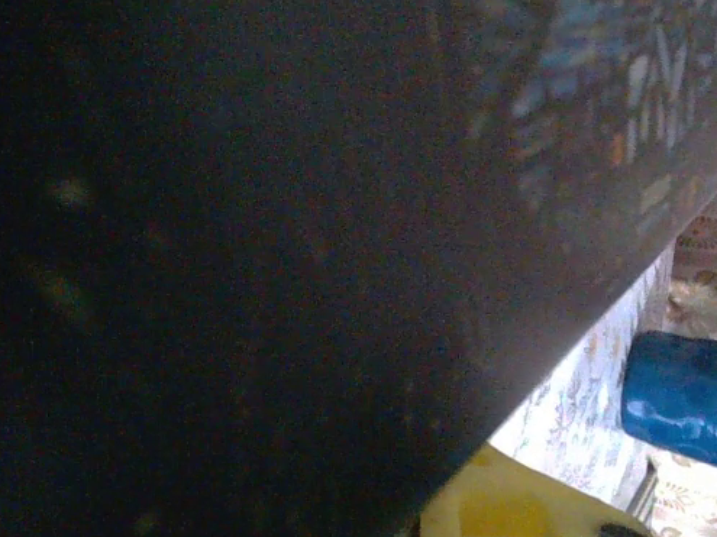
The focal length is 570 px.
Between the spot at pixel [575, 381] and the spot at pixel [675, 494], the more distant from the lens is the spot at pixel [675, 494].
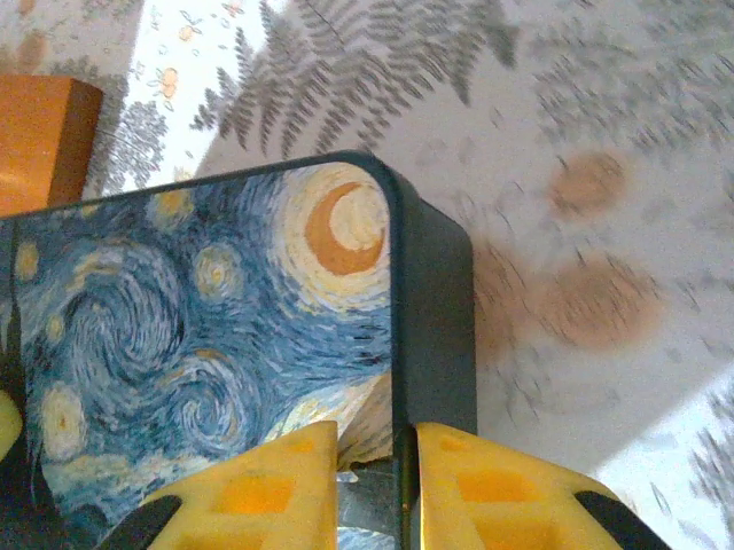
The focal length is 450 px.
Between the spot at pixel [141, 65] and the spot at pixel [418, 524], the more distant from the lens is the spot at pixel [141, 65].
